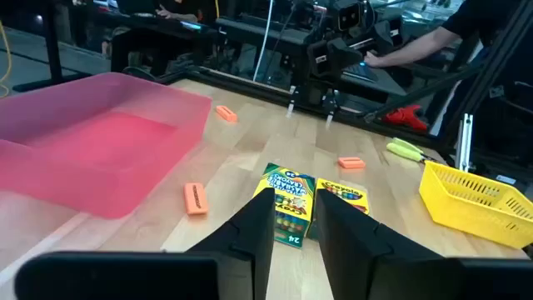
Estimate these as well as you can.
Q: How far do I need to slide sideways to line up with the eraser seen at x=196, y=207? No need to be exact. Tell me briefly.
A: Best guess: 9 cm left.
Q: Would the pink tray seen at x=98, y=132 remain out ahead of the end effector after it moves 61 cm forward? Write 1 for yes and 0 for no.
A: 0
Q: How far away is the box seen at x=293, y=183 from the hand's fingertips? No need to be exact. Tell me briefly.
A: 26 cm.
Q: Compute the distance along the gripper's forward axis from the finger tips to the eraser seen at x=196, y=207. No need to be exact. Tell me briefly.
A: 17 cm ahead.
Q: how much left or right till im lined up with the pink tray
No need to be exact. Tell me briefly.
A: About 27 cm left.
